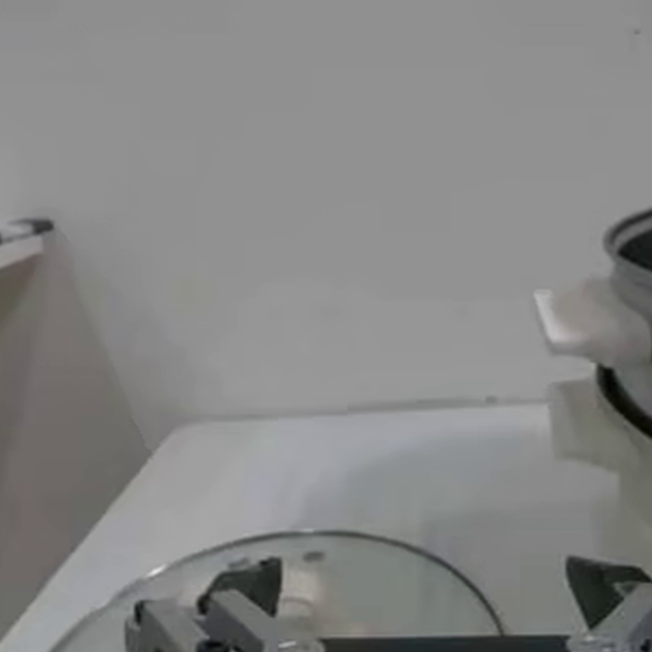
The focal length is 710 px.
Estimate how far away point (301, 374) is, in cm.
72.2
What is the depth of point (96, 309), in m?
0.713
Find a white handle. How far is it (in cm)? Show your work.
Pixel: (594, 329)
Edges: (544, 338), (639, 316)
Size in the image = sqrt((639 - 544)^2 + (338 - 316)^2) = 98 px
Real size: about 4.2 cm
Depth = focal length * real size / size in the image = 710 * 4.2 / 98 = 30.4 cm
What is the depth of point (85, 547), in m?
0.550
